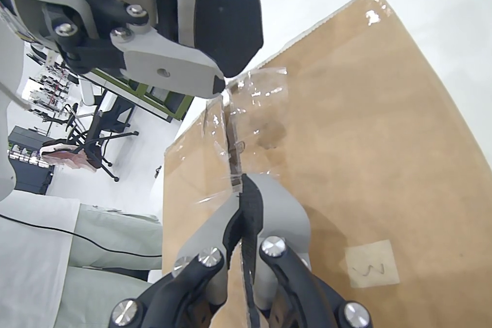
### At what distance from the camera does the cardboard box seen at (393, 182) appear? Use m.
0.102 meters

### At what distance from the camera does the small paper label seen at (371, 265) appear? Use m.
0.100 meters

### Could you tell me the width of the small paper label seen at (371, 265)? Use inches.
0.8 inches

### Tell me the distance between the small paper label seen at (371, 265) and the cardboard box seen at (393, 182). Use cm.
3.9 centimeters

